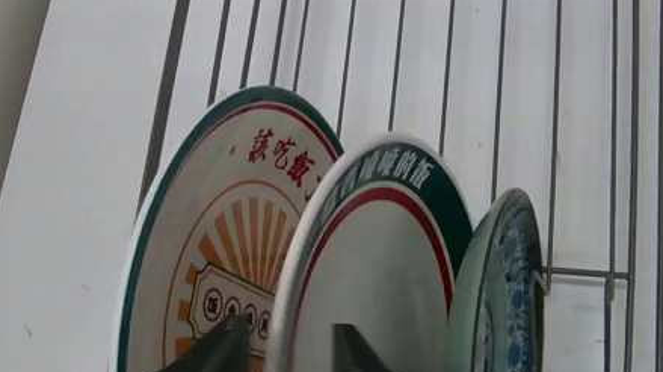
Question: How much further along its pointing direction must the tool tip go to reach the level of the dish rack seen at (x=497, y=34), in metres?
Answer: approx. 0.263 metres

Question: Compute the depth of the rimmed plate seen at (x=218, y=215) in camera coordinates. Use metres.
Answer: approx. 0.225 metres

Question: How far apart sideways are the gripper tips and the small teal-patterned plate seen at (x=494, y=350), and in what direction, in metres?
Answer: 0.090 metres to the right

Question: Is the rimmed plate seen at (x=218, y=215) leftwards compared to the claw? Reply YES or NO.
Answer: YES

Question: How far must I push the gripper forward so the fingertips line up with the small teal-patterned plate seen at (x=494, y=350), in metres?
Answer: approx. 0.062 metres

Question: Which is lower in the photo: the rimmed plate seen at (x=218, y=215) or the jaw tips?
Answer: the jaw tips

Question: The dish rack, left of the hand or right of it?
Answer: right

